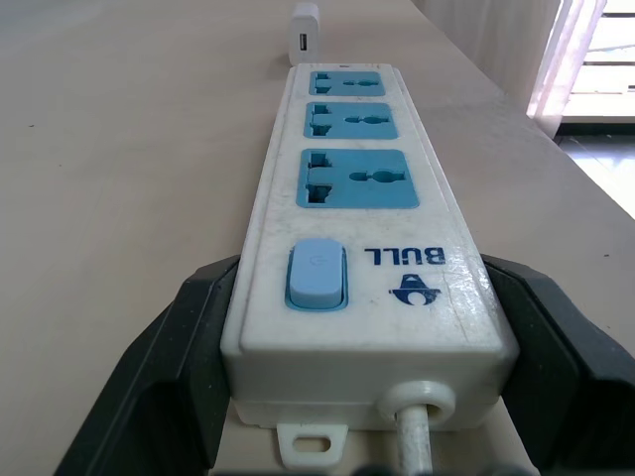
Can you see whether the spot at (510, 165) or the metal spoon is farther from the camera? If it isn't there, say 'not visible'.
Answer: not visible
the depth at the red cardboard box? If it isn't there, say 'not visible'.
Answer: not visible
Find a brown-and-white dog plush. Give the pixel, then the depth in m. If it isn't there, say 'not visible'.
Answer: not visible
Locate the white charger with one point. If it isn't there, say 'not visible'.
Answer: (305, 27)
